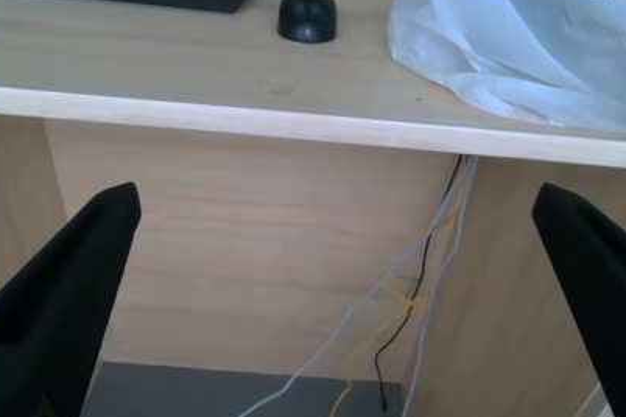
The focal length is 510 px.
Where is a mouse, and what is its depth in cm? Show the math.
Location: (309, 10)
Edges: (279, 16), (337, 16)
Apparent size = 337 - 279 = 58 px
Real size ≈ 4.7 cm
Depth = focal length * real size / apparent size = 510 * 4.7 / 58 = 41.3 cm
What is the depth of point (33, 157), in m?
0.783
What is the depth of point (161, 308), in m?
1.080
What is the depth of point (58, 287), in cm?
9.1
